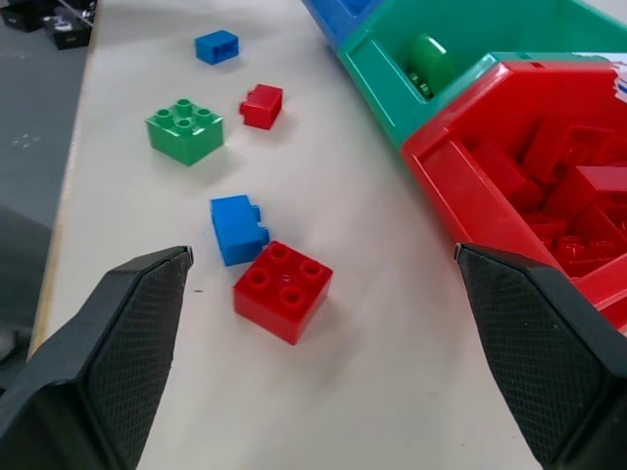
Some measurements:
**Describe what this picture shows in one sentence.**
An open gripper is above a pale table with red, green and blue toy blocks scattered on it, next to red, green and blue bins.

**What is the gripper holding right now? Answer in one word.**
Nothing

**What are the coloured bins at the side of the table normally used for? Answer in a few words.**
Storing and sorting small items

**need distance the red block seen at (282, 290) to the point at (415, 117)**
127 mm.

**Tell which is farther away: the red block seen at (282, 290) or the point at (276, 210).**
The point at (276, 210).

